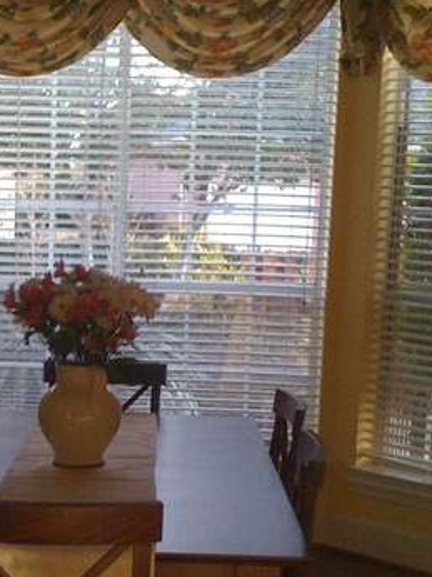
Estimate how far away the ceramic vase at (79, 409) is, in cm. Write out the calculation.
Edge pixels: (78, 364), (78, 468)
Real span ≈ 27.3 cm
Span in pixels = 468 - 364 = 104 px
Focal length ≈ 840 px
Depth = focal length * real span / span in pixels = 840 * 27.3 / 104 = 220.5 cm
